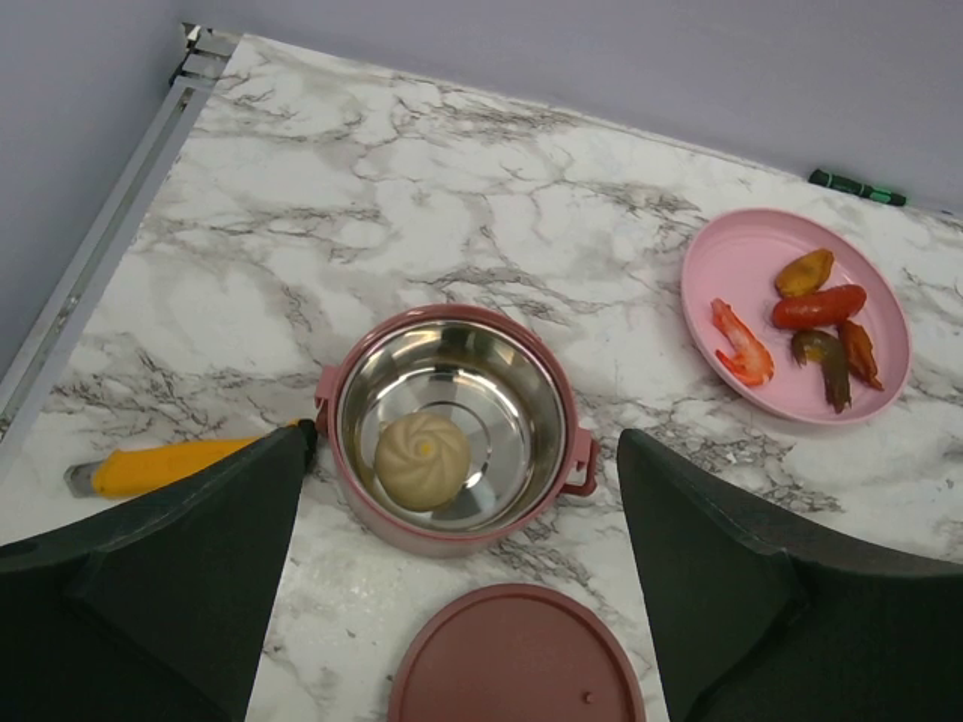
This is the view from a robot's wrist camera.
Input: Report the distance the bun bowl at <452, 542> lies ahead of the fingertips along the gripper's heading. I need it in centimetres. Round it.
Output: about 5 cm
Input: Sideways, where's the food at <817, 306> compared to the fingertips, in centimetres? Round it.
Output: right 27 cm
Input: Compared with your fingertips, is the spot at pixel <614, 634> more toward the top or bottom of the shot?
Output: bottom
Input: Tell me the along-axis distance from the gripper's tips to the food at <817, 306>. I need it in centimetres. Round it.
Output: about 26 cm
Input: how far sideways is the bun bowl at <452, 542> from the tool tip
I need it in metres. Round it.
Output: left 0.01 m
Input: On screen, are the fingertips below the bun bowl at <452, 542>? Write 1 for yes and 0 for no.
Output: 0
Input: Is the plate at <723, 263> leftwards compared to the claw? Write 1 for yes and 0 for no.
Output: 0
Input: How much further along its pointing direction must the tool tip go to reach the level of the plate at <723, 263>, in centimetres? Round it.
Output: about 31 cm
